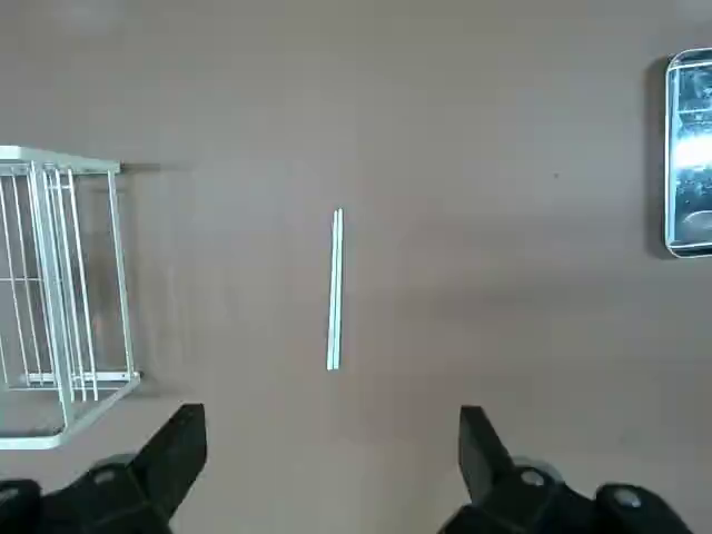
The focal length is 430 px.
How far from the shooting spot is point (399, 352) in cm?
61.7

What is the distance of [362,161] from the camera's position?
0.582m

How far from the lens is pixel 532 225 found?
0.589 m

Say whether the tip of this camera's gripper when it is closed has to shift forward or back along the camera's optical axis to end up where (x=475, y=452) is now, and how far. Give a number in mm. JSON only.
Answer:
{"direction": "back", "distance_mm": 39}

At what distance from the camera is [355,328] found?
61.3cm

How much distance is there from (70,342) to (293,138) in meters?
0.429

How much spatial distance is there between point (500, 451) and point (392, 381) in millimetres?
526

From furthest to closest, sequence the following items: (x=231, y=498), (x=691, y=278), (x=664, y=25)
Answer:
(x=231, y=498)
(x=691, y=278)
(x=664, y=25)

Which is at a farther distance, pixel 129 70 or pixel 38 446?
pixel 129 70

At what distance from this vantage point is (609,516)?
0.087m

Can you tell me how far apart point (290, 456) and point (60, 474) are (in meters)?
0.359

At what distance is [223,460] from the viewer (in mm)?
646

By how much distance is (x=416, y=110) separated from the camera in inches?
22.50

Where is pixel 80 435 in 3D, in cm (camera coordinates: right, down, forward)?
(-42.0, 24.6, 64.7)

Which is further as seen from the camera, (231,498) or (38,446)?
(231,498)

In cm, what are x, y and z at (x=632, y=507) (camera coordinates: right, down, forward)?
(5.5, 4.7, 8.5)

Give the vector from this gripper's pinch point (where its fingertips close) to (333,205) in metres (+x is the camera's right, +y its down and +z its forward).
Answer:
(-0.025, -0.143, 0.434)

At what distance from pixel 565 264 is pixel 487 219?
126 millimetres

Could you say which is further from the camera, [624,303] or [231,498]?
[231,498]

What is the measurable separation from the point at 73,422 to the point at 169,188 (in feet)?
1.023

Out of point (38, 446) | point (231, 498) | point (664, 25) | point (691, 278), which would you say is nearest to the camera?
point (38, 446)

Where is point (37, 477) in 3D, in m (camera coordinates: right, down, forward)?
(-0.494, 0.315, 0.660)

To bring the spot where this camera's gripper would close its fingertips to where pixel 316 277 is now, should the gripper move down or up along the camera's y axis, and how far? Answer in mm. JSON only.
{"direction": "up", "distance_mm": 45}

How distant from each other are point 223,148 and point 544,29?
45.0 cm

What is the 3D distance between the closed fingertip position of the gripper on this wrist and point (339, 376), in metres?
0.478

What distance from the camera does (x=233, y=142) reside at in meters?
0.581

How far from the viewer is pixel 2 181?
0.593 meters
